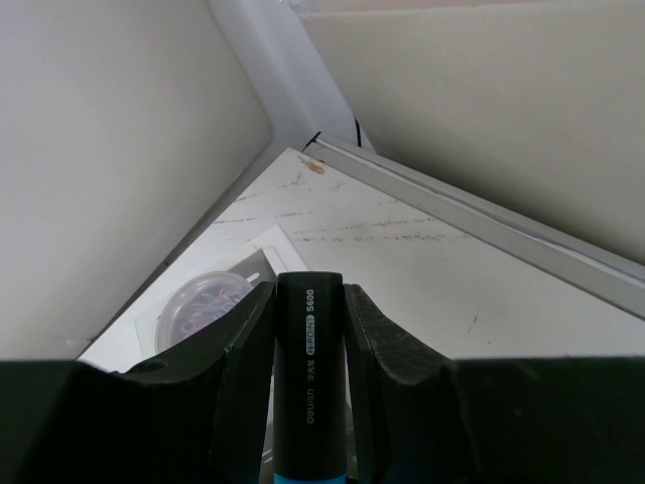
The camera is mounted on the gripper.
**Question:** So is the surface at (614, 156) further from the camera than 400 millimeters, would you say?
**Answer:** No

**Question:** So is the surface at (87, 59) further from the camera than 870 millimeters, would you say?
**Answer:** No

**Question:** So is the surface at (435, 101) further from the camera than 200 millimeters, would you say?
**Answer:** Yes

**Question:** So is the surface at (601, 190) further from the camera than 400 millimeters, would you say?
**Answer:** No

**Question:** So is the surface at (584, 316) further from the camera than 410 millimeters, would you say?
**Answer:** No

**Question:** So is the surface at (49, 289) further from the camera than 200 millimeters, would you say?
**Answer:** Yes

